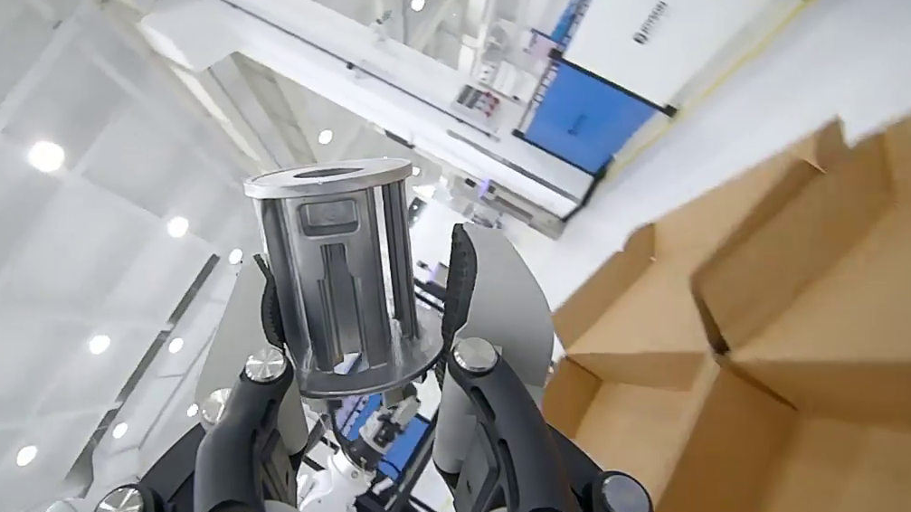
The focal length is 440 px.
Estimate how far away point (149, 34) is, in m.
3.036
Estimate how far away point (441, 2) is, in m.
5.125
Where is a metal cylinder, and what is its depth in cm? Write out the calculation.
Pixel: (334, 266)
Opposite edges: (277, 290), (412, 267)
Apparent size = sqrt((412 - 277)**2 + (290 - 267)**2) = 137 px
Real size ~ 3.5 cm
Distance from the camera = focal length * real size / apparent size = 440 * 3.5 / 137 = 11.2 cm
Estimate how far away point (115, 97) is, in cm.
327.6
